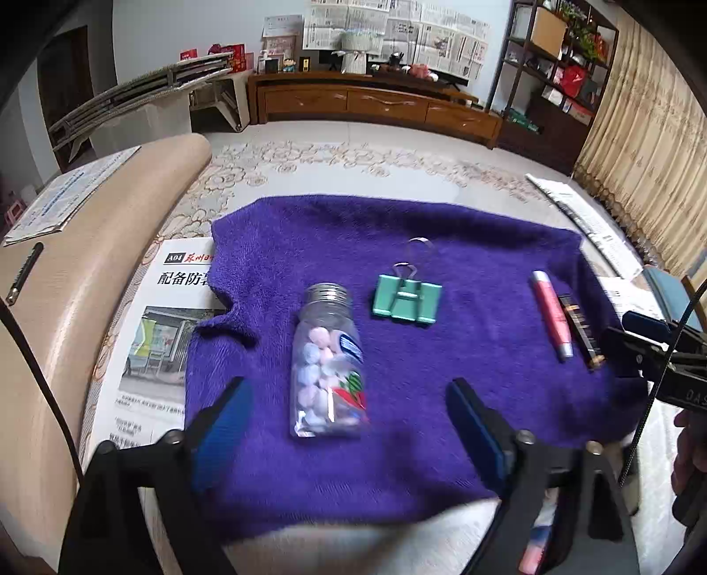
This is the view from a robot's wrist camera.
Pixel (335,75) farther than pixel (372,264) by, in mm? 1061
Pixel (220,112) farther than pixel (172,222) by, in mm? 1082
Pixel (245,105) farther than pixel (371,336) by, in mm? 1180
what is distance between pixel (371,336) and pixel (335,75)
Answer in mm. 1861
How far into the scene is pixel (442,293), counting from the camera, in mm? 194
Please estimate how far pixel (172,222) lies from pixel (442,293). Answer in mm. 269
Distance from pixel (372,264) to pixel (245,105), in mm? 1882
